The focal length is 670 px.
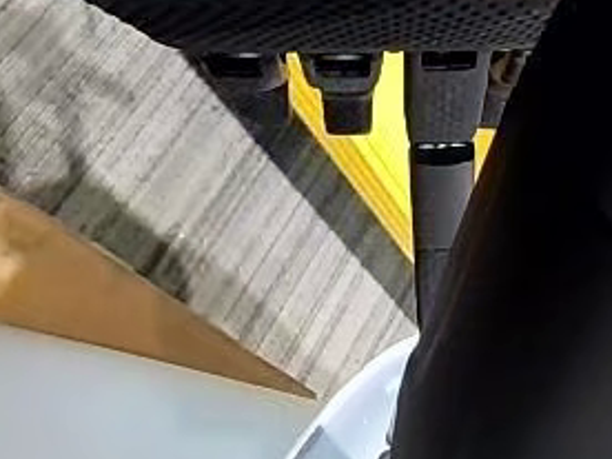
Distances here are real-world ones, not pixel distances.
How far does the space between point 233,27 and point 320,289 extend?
2.360 feet

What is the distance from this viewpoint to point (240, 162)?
70.2 cm

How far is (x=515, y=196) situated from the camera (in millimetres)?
65

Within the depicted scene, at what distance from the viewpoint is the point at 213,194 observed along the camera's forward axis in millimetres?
689

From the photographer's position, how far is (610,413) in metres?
0.066

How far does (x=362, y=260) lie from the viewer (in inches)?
33.18

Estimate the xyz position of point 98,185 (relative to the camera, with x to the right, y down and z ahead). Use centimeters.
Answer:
(-18.0, -4.0, 62.8)

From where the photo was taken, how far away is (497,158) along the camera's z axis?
69mm

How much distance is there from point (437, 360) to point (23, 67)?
574 mm

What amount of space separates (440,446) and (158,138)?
0.597 metres

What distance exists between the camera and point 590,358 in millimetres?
64

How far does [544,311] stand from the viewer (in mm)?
65

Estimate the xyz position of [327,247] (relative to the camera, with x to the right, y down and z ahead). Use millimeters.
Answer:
(26, 21, 799)

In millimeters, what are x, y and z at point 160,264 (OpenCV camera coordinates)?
(-135, 33, 674)

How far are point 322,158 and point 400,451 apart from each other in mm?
688

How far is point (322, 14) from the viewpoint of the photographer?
0.083 meters

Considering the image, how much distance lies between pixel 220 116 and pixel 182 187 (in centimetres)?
8.0
